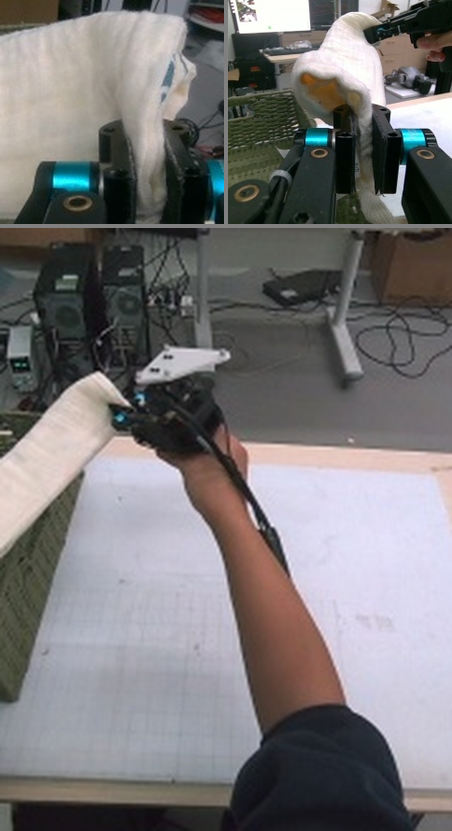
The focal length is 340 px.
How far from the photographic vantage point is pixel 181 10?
7.851ft

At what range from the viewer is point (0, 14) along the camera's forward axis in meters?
1.821

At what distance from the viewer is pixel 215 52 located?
2467 mm

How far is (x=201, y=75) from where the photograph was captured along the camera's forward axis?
2.243 metres

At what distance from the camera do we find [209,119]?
6.002ft

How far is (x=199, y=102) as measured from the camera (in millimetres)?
1972

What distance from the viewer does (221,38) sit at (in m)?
2.833

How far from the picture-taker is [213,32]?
9.514 ft
